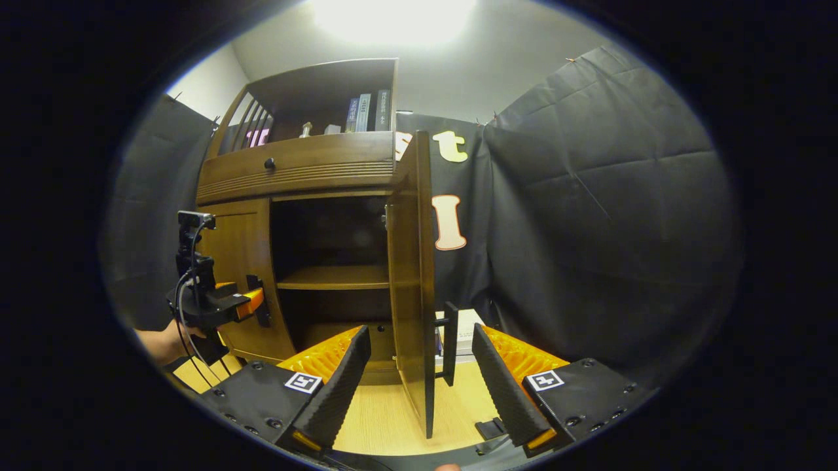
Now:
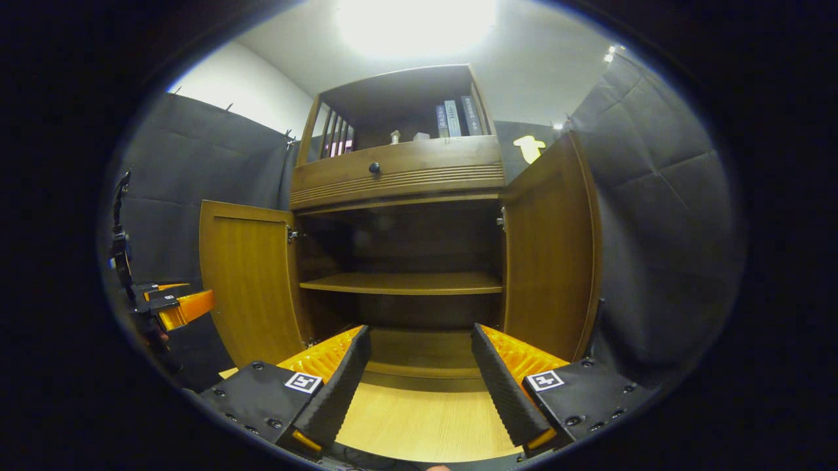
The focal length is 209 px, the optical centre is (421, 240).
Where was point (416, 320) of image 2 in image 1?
[324, 314]
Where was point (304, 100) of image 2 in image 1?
[241, 84]
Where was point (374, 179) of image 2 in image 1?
[269, 174]
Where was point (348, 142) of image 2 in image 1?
[264, 132]
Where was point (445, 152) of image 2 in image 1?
[339, 147]
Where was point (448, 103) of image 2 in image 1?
[363, 97]
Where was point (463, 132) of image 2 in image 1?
[369, 126]
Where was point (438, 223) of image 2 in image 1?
[340, 217]
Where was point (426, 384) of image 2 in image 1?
hidden
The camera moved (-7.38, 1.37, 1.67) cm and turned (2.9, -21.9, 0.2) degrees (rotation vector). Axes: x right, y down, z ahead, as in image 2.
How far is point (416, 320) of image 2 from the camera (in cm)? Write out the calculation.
Same point in image 1: (324, 314)
Lens distortion: too large to triangulate
Depth by eye ≈ 82.4 cm
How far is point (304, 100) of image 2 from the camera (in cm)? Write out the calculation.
Same point in image 1: (241, 84)
Lens distortion: too large to triangulate
Depth by eye ≈ 133.5 cm
